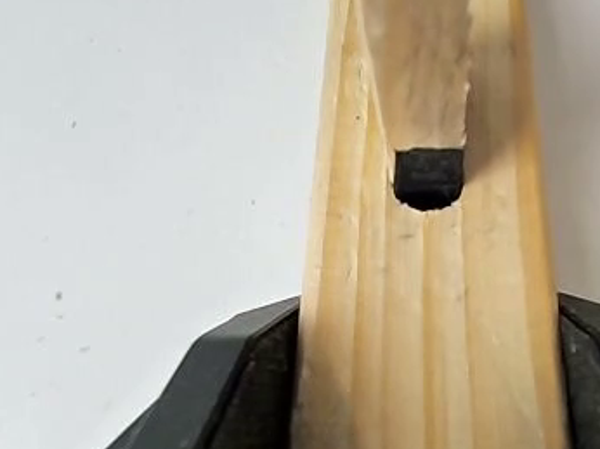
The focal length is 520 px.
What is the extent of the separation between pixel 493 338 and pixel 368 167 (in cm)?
3.7

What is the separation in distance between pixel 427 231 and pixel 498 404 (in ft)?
0.097

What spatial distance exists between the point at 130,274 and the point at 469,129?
0.265ft

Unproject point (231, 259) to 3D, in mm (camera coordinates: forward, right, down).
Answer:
(125, -15, 8)

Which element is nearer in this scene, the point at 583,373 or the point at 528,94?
the point at 583,373

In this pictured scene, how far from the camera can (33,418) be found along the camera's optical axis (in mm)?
114

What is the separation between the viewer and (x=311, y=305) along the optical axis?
0.275 feet

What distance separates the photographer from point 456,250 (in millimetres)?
80

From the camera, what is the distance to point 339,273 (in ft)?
0.276

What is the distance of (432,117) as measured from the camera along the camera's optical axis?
0.072 metres

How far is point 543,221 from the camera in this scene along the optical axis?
0.081 metres

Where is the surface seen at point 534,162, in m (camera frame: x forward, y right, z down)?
(0.086, 0.040, -0.011)

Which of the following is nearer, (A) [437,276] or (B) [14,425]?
(A) [437,276]

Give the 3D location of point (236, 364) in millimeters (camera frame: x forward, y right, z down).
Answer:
(70, -8, 18)

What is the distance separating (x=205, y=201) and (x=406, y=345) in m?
0.073

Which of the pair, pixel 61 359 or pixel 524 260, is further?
pixel 61 359

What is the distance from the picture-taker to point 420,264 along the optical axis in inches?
3.15

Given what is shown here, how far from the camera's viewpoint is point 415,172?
82 mm

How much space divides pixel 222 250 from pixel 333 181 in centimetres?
4.2

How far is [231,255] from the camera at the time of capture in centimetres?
12.5
